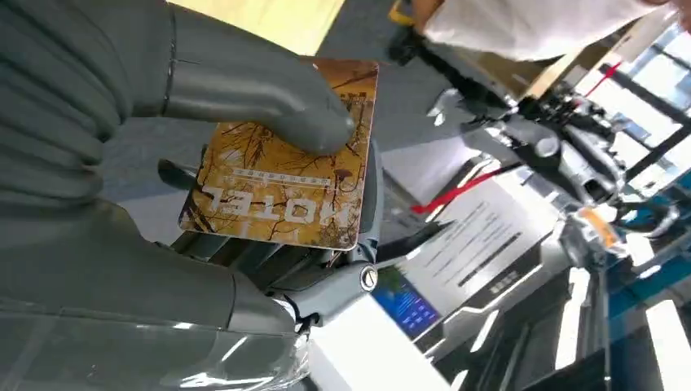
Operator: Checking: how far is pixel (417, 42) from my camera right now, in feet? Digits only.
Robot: 7.4
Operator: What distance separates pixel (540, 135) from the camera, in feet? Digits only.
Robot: 5.3
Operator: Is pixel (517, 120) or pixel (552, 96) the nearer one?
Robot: pixel (517, 120)
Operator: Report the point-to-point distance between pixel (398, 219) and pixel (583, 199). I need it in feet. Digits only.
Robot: 3.0
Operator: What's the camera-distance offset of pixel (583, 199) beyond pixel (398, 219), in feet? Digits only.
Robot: 0.7
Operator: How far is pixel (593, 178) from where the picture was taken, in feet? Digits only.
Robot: 5.2
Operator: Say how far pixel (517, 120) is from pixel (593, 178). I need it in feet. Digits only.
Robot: 1.4
